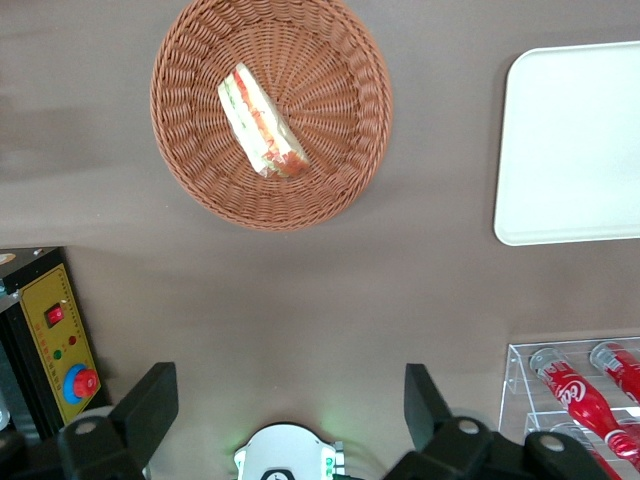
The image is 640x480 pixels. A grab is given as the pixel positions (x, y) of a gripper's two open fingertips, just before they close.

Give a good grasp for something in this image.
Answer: [[256, 176], [301, 132]]

